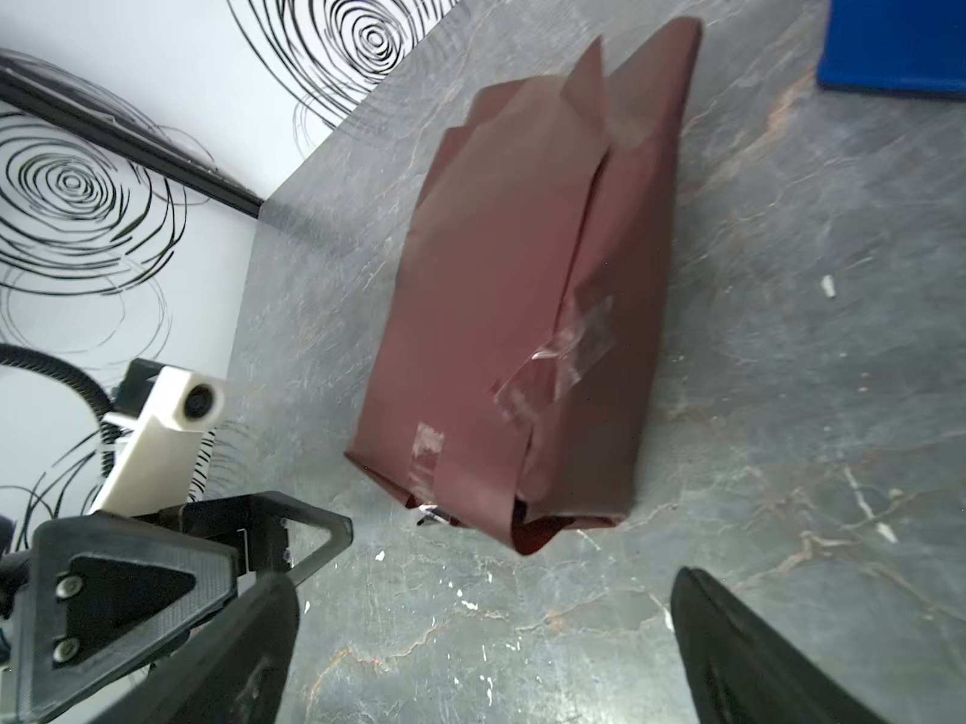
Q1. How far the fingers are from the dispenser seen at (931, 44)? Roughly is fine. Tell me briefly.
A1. Looks like 227mm.

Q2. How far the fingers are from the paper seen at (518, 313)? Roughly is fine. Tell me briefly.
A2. Looks like 100mm.

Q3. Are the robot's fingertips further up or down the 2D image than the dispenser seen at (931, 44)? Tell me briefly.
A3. In the 2D image, the robot's fingertips appear further down.

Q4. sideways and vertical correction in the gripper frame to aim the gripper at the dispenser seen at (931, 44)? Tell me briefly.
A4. Move 158mm to the right and 117mm up.

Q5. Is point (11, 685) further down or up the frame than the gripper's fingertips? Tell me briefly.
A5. In the frame, point (11, 685) appears further down.

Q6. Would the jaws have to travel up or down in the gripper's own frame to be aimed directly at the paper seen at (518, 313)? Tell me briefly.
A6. You'd move up.

